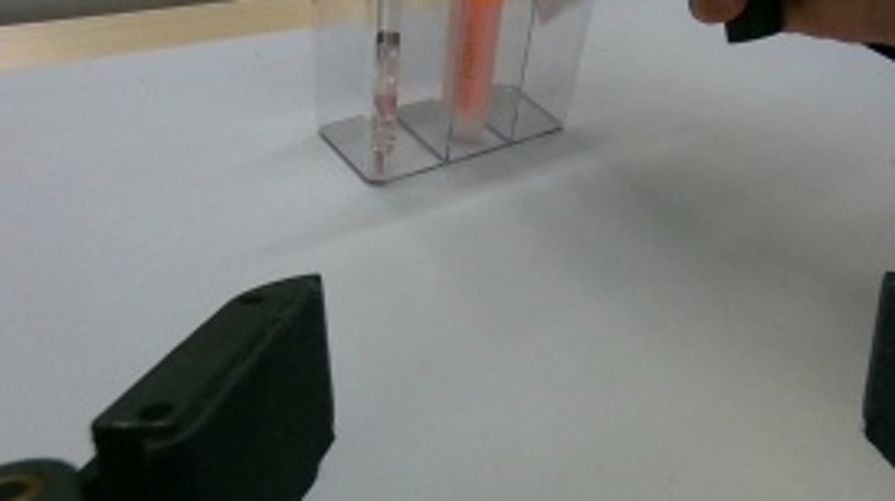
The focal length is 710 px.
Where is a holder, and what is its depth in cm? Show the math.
Pixel: (450, 96)
Endpoints: (317, 52), (583, 43)
Apparent span = √((583 − 317)² + (52 − 43)²) = 266 px
Real span ≈ 13.1 cm
Distance from the camera = focal length × real span ÷ apparent span = 710 × 13.1 ÷ 266 = 35.0 cm
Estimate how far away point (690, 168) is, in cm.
40.0
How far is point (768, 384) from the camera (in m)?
0.29
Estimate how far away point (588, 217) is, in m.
0.35
